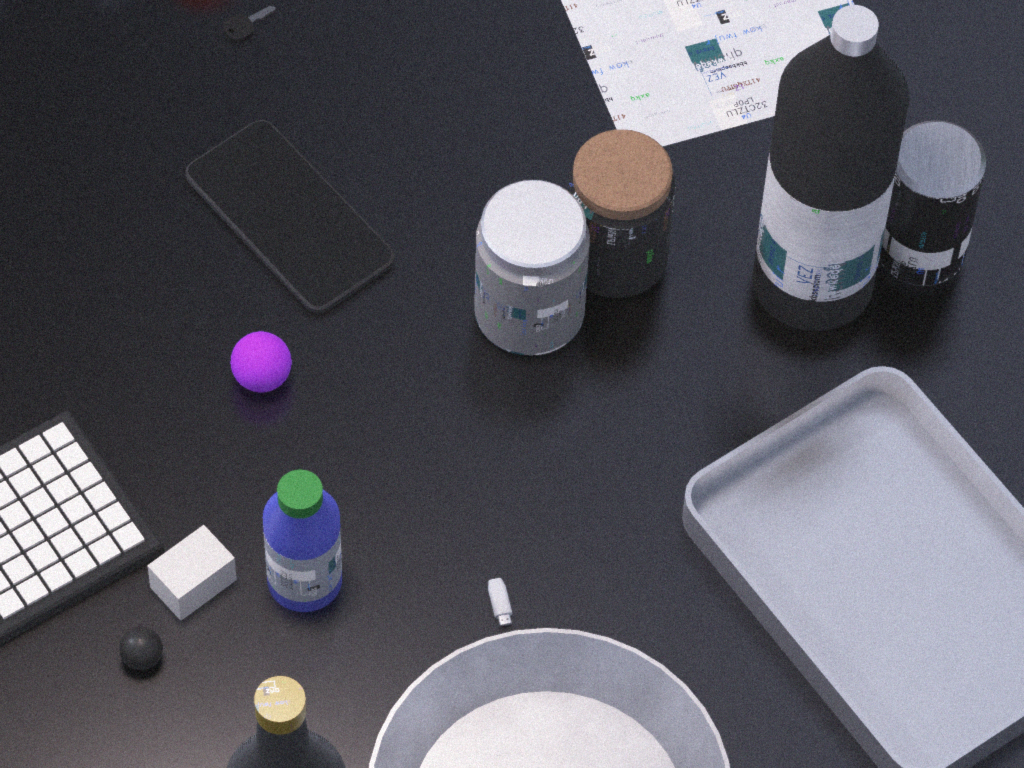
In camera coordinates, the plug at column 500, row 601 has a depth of 2.6 metres.
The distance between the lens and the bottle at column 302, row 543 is 2.5 metres.
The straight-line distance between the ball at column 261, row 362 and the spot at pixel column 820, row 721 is 0.5 metres.
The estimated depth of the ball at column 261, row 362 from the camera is 2.7 metres.
